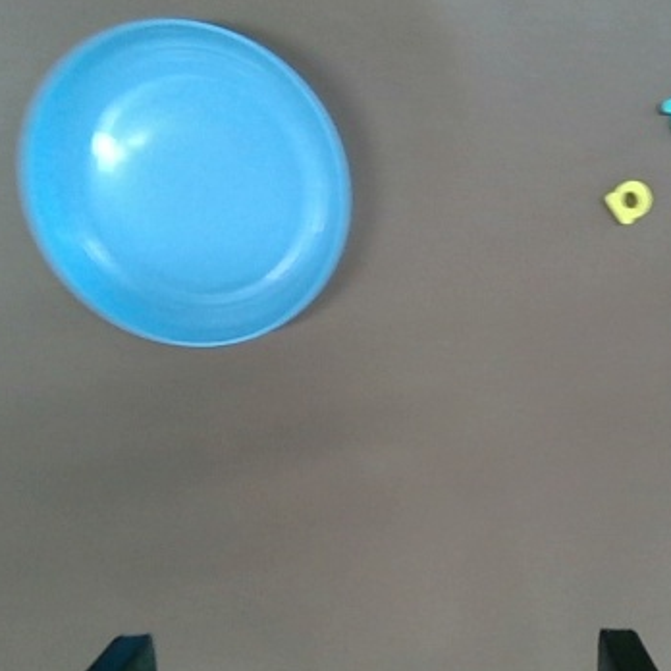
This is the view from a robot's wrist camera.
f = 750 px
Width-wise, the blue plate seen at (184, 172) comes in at 198 mm.
